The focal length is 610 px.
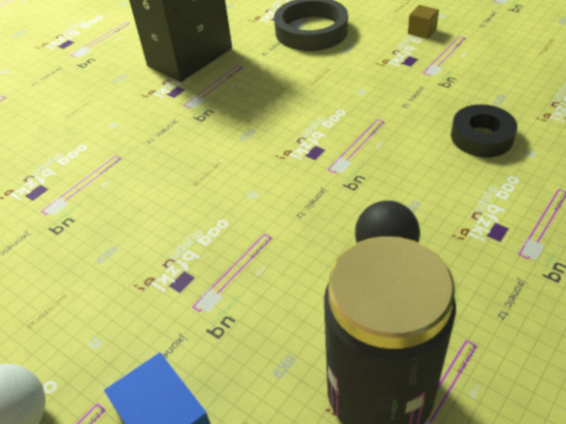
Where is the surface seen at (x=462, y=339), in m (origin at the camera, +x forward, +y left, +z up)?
(0.480, -0.144, -0.102)

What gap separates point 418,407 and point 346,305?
0.107 m

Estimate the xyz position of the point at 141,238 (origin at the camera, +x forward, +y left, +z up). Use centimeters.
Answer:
(58.1, 13.4, -2.5)

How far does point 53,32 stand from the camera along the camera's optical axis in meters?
0.861

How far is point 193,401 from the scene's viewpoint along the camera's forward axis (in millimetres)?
427

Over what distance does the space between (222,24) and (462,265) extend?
17.20 inches

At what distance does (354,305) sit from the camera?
345 millimetres

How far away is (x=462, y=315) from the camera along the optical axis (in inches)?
19.48

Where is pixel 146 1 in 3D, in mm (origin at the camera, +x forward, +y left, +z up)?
(698, 155, 239)

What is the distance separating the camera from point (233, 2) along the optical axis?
888 mm

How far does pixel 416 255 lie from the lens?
1.201 feet

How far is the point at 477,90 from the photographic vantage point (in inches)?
27.71

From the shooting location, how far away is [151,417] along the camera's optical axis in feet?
1.381

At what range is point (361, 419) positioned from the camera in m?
0.407

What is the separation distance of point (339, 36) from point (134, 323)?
0.465 meters
